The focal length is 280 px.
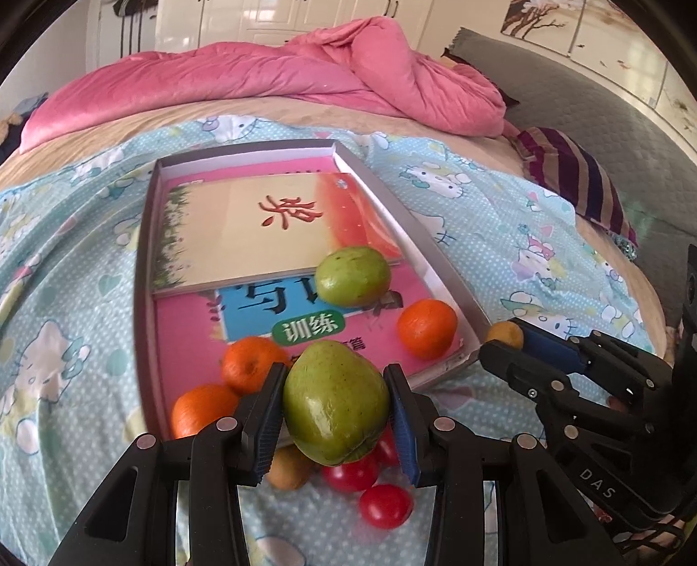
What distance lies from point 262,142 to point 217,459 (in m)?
0.326

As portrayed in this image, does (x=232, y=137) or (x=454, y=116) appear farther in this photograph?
(x=454, y=116)

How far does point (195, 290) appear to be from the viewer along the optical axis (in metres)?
0.181

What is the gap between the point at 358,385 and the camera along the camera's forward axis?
0.094 meters

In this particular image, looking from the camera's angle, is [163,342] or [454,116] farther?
[454,116]

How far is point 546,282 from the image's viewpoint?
0.981ft

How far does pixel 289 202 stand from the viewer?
0.254 m

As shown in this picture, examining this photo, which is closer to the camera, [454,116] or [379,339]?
[379,339]

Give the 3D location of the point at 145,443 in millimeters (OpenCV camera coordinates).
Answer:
(-61, 48, 57)

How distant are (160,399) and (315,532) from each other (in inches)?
4.56

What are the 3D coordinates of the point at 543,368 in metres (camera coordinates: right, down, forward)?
(0.094, 0.039, 0.106)

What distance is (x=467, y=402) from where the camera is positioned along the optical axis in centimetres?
17.0

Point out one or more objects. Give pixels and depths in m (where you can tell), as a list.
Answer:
- green pear (336, 403): 0.086 m
- grey tray (440, 265): 0.225 m
- striped cushion (576, 183)

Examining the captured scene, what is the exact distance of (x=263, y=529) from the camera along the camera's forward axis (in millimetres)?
99

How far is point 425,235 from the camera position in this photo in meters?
0.235

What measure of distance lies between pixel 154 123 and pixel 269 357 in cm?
50.8

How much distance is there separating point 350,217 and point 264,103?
447 mm

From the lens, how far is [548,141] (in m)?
0.674
